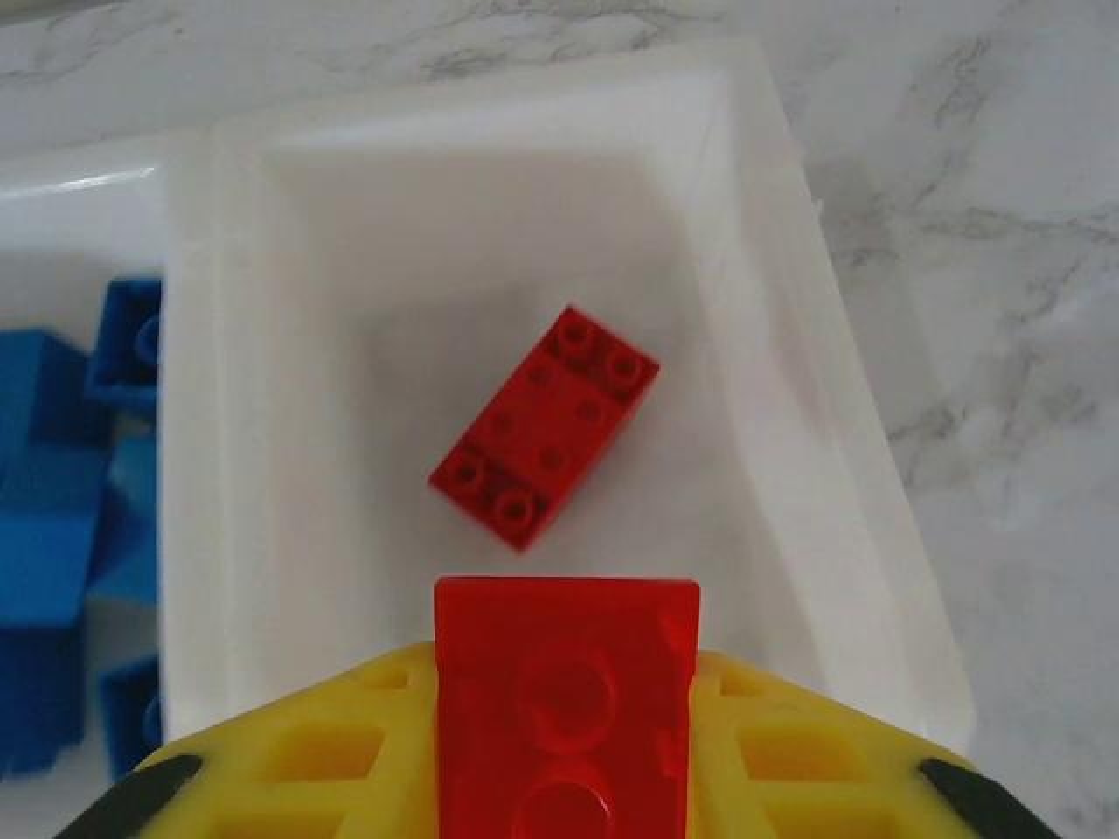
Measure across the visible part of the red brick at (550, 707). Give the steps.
True size ≈ 2.7 cm
Edges: (437, 707), (688, 707)
Size in pixels = 688 - 437 = 251 px
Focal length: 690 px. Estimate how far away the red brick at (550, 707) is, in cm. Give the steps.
Depth = focal length × true size / size in pixels = 690 × 2.7 / 251 = 7.4 cm
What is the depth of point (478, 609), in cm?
7.7
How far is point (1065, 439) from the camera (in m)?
0.20
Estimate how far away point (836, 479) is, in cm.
12.9
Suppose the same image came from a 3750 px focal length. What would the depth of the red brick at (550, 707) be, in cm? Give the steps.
Depth = focal length × true size / size in pixels = 3750 × 2.7 / 251 = 40.3 cm
